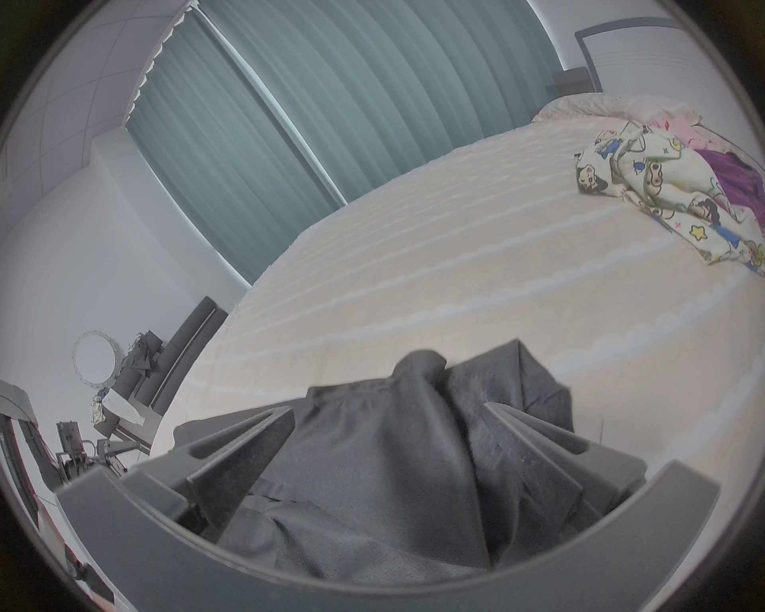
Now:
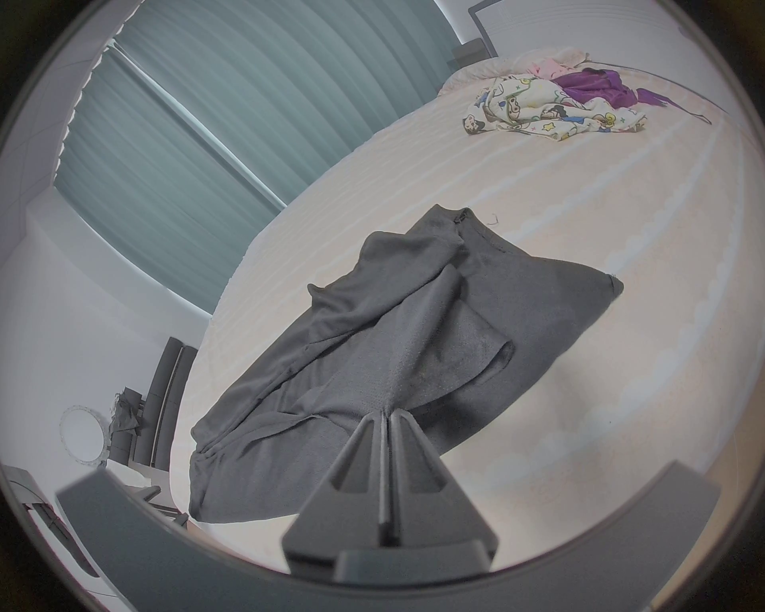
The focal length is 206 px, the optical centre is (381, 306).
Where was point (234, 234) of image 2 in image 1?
[289, 218]
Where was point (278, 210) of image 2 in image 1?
[336, 207]
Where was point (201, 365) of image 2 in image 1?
[210, 353]
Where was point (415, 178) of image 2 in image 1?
[494, 241]
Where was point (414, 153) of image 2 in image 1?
[499, 194]
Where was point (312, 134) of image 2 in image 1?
[388, 135]
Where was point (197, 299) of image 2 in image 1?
[241, 268]
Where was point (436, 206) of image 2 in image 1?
[517, 343]
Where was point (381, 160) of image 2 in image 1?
[454, 188]
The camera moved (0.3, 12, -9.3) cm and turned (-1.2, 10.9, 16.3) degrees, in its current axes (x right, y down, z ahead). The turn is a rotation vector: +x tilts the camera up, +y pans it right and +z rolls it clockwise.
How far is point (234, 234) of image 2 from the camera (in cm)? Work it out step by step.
Match in image 1: (289, 218)
Lens distortion: too large to triangulate
Estimated depth ~ 148.7 cm
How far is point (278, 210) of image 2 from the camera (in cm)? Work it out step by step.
Match in image 1: (336, 207)
Lens distortion: too large to triangulate
Estimated depth ~ 145.2 cm
